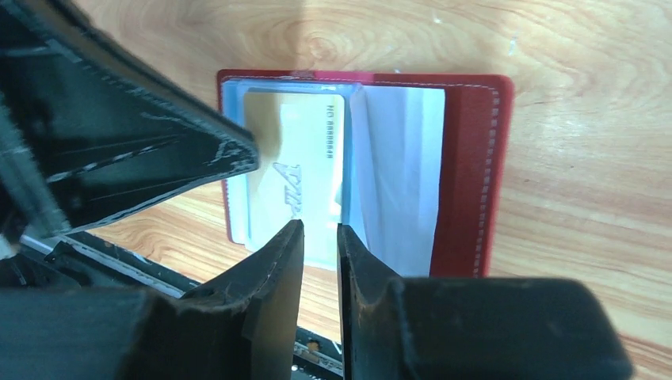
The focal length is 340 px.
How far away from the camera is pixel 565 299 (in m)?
0.03

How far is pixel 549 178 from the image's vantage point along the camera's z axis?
0.457 feet

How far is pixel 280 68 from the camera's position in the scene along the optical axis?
174 millimetres

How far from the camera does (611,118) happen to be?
12.6 cm

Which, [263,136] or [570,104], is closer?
[570,104]

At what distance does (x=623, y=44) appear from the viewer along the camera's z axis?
11.9cm

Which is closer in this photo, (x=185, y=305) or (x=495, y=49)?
(x=185, y=305)

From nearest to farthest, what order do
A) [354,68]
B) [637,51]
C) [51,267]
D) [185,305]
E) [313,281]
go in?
[185,305] < [637,51] < [354,68] < [313,281] < [51,267]

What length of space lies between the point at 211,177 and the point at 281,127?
4.2cm

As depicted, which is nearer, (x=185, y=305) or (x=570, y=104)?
(x=185, y=305)

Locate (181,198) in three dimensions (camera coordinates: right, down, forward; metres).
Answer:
(-0.102, 0.007, 0.229)

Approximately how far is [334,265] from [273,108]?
0.09m

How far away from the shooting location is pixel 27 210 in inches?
4.44

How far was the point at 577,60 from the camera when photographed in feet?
0.41

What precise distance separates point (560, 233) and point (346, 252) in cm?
10.0

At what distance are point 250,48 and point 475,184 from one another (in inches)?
5.15

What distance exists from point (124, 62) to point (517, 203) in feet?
0.55

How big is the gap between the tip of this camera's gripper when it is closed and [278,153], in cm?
4.8

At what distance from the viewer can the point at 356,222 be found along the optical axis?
0.17 metres

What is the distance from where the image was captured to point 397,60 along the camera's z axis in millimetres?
150

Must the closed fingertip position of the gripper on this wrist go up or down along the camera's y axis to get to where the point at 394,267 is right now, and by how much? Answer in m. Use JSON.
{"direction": "down", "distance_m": 0.023}

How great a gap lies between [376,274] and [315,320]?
0.14m

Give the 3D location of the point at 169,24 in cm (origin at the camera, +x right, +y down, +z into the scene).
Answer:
(-9.4, -9.4, 19.4)

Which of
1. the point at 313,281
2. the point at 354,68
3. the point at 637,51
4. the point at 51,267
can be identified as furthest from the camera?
the point at 51,267

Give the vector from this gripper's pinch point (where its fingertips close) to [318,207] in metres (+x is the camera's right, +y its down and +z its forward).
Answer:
(-0.001, -0.008, 0.025)

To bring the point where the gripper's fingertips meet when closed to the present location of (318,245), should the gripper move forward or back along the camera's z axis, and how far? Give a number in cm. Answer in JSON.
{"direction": "forward", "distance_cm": 3.2}

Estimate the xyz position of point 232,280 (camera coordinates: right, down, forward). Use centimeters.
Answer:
(-2.4, 2.3, 8.3)
